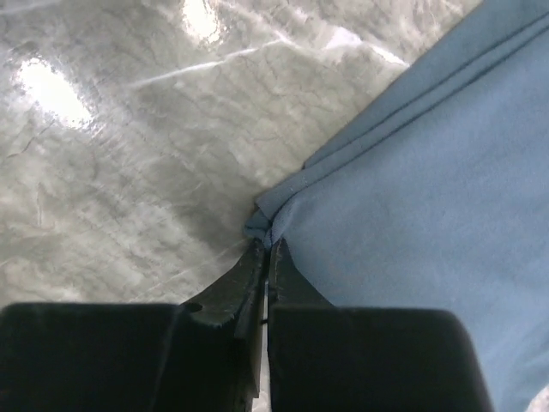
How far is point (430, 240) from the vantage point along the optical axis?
15.9 cm

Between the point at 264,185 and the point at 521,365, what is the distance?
7.87 inches

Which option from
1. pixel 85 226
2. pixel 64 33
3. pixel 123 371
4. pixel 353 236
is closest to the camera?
pixel 123 371

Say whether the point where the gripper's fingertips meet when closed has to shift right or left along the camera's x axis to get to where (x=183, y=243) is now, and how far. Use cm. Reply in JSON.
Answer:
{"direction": "left", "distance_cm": 3.6}

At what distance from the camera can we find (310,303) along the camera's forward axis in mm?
78

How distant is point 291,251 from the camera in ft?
0.490

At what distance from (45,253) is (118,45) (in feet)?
0.268

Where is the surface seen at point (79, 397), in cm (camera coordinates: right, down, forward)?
(-1.7, 1.7, 2.9)

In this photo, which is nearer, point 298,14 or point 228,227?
point 298,14

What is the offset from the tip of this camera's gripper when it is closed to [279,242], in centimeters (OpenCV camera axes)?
(0.4, -0.3, -1.4)

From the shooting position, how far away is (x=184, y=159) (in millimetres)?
130

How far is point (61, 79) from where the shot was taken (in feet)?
0.362

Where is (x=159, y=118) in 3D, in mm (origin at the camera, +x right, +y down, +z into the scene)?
(-45, -31, 123)

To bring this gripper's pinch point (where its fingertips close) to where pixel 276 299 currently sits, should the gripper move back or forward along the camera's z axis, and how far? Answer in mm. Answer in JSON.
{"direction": "back", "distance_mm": 68}

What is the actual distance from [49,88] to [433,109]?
0.146 metres

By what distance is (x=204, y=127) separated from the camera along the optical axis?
5.05 inches

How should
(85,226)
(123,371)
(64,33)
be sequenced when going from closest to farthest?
(123,371) < (64,33) < (85,226)

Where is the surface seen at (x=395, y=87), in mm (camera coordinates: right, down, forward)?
(48, -49, 142)

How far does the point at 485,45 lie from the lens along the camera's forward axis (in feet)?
0.472

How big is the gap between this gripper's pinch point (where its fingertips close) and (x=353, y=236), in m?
0.038

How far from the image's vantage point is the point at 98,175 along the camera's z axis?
0.124 meters

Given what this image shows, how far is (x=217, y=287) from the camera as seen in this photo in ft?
0.296

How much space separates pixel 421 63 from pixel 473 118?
0.032 metres

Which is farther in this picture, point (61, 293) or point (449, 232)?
point (449, 232)

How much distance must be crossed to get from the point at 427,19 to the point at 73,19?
132 millimetres

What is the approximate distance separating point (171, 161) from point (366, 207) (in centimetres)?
8.4

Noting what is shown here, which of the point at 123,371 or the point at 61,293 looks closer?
the point at 123,371
